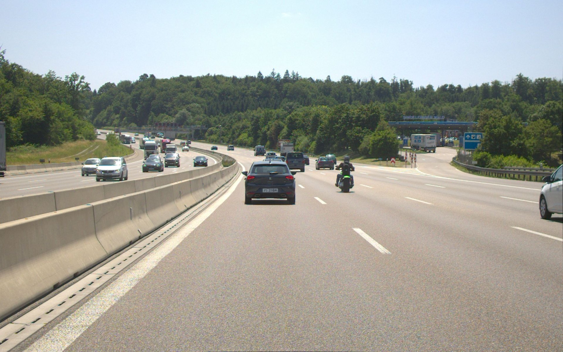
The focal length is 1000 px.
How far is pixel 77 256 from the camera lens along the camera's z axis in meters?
13.1

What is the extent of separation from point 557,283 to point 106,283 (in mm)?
5807

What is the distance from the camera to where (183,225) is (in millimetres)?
24238

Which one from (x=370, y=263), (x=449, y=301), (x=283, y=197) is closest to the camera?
(x=449, y=301)

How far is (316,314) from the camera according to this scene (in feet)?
33.7

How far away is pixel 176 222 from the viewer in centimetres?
2383

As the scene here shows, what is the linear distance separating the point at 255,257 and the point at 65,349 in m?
8.08

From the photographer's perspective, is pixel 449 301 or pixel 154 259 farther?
pixel 154 259

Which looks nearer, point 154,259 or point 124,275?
point 124,275

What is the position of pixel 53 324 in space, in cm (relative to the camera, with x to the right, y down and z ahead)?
(-219, 146, 971)

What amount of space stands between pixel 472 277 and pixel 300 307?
3.83 metres

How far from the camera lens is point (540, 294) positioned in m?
11.8

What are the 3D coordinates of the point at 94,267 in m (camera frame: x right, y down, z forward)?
(-2.49, 1.27, 13.48)

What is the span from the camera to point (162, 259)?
16.1 meters

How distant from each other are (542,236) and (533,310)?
1051 cm

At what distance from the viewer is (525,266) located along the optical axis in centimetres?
1504

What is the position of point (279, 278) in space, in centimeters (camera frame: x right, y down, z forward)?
(-1, 141, 1344)

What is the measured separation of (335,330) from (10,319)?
299 cm

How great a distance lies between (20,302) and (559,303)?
5759mm

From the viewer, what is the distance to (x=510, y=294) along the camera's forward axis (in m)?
11.8

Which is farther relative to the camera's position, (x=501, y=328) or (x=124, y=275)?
(x=124, y=275)

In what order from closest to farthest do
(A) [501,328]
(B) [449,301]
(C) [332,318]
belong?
(A) [501,328], (C) [332,318], (B) [449,301]

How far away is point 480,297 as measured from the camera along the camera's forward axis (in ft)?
37.8
